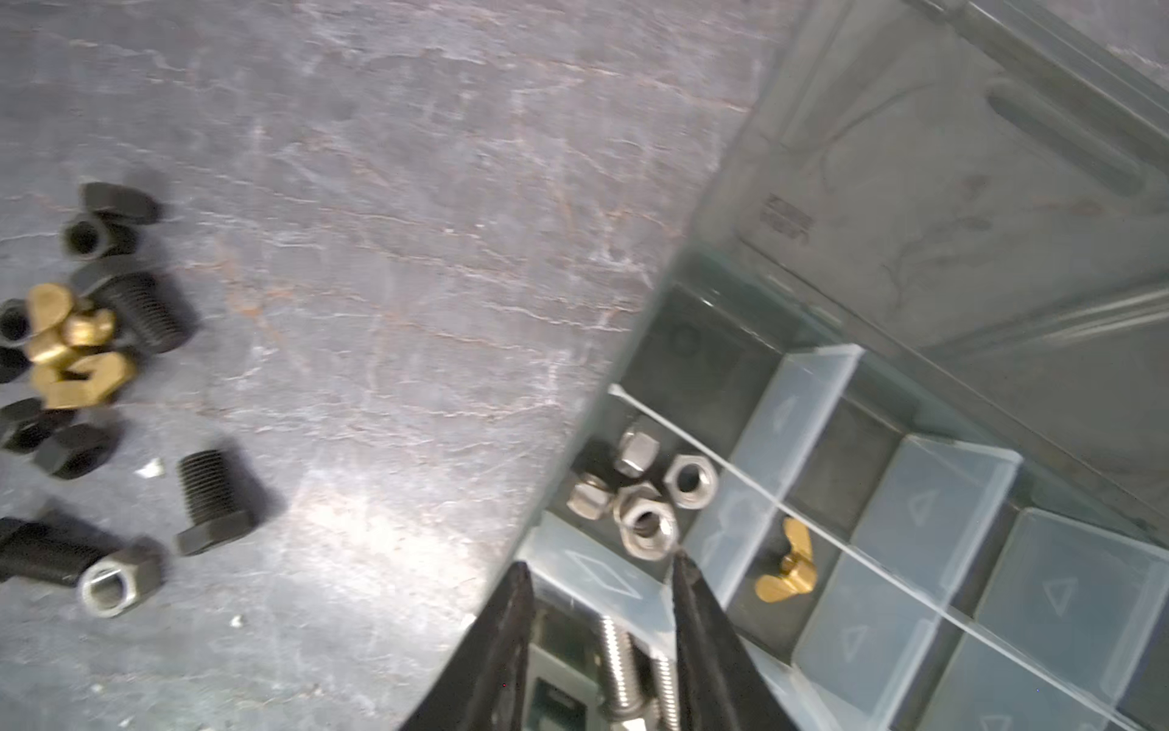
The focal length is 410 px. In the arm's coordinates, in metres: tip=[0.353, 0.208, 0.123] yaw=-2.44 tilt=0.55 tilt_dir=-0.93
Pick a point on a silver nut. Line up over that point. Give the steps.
Silver nut: pixel (117, 582)
Where the gripper would land: (597, 497)
Offset right in the image ≈ -0.222 m
Offset up in the image ≈ -0.041 m
Image right, in the arm's axes = (cos(yaw), sin(yaw)) = (cos(-2.44), sin(-2.44)) = (-0.764, -0.645)
Image up, in the arm's axes = (-sin(yaw), cos(yaw)) = (0.645, -0.764)
Move = offset right * image right + offset up * image up = -0.222 * (-0.764, -0.645) + (-0.041) * (0.645, -0.764) = (0.143, 0.175) m
Target = tip + move = (0.353, 0.208) + (0.143, 0.175) = (0.496, 0.383) m
Distance to move = sqrt(0.143^2 + 0.175^2) = 0.226 m
Lined up to begin with (within 0.02 m)? 0.226 >= 0.02, so no
